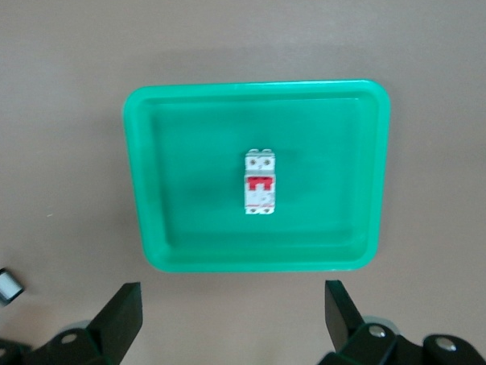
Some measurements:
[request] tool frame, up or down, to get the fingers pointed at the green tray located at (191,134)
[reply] up
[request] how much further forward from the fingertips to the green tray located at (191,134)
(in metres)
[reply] 0.272 m
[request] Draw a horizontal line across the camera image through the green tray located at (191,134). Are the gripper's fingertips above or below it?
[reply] below
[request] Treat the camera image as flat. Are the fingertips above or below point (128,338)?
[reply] above
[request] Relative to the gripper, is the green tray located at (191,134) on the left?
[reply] yes
